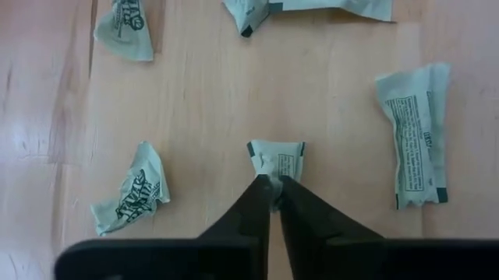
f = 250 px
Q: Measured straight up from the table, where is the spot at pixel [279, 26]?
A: It's 0.0 cm up.
